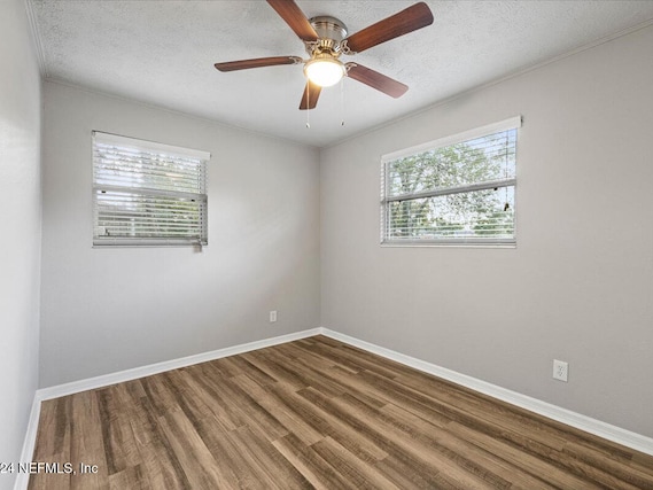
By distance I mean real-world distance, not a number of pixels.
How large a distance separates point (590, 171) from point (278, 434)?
2.65m

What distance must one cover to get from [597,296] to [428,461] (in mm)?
1486

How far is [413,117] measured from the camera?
3165 millimetres

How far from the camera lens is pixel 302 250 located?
419 cm

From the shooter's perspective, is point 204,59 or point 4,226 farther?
point 204,59

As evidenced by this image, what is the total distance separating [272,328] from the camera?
12.8 feet

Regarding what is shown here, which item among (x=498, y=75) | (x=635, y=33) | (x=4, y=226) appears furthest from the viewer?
(x=498, y=75)

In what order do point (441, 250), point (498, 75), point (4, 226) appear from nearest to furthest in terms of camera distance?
point (4, 226) < point (498, 75) < point (441, 250)

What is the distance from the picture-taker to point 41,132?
8.25ft

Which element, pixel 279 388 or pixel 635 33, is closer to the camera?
pixel 635 33

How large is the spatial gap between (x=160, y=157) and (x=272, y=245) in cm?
147

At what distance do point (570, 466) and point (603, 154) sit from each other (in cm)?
186

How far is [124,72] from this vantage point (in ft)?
8.20

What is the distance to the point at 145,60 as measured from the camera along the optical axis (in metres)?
2.32

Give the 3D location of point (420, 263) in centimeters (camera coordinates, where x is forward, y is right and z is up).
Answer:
(310, 92, -18)

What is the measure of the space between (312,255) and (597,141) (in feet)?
10.2

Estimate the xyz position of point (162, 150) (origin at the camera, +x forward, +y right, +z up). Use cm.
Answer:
(313, -156, 90)

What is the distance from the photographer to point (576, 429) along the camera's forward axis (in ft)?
6.70

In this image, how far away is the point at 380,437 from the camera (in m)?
2.01

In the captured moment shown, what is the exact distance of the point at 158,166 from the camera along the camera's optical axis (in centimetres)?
313

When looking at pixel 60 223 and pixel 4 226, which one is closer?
pixel 4 226

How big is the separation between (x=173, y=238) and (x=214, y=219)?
43 centimetres

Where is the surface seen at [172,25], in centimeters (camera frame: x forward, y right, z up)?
(196, -92, 131)
